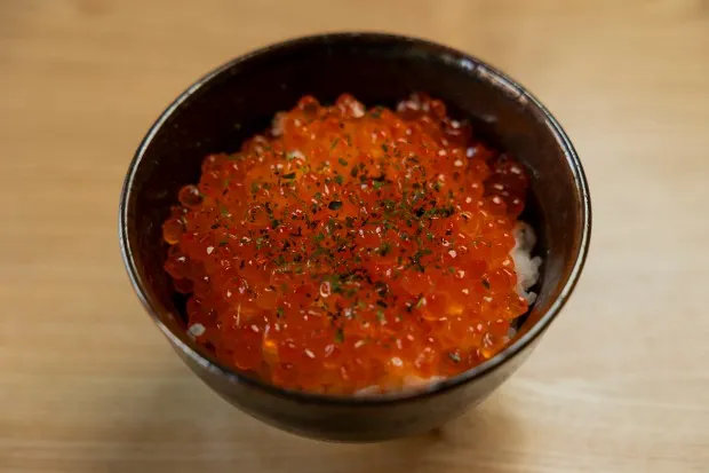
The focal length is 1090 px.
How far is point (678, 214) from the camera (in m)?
0.35
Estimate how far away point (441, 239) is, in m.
0.28
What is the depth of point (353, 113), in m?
0.32
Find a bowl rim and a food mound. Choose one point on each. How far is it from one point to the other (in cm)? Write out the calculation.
Bowl rim: at (385, 396), depth: about 24.2 cm
Food mound: at (355, 249), depth: about 27.7 cm
Difference across the image: about 3.3 cm
Depth difference = 27.7 - 24.2 = 3.5 cm
Total distance = sqrt(difference across the image^2 + depth difference^2) = sqrt(3.3^2 + 3.5^2) = 4.8 cm
